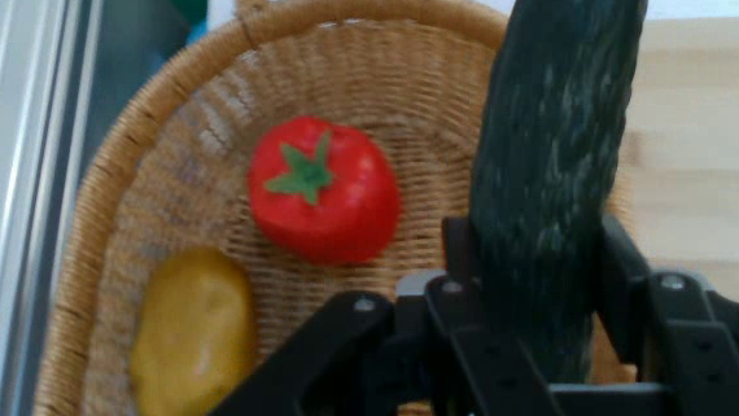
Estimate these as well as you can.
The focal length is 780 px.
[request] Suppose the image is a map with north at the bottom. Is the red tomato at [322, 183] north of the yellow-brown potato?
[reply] No
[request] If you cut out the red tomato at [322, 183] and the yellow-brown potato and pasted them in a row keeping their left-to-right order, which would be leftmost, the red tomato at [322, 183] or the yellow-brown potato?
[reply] The yellow-brown potato
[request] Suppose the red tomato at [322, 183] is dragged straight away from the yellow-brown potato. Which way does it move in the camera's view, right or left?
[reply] Right
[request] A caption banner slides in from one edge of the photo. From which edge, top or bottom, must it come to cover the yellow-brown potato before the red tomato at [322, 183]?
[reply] Bottom
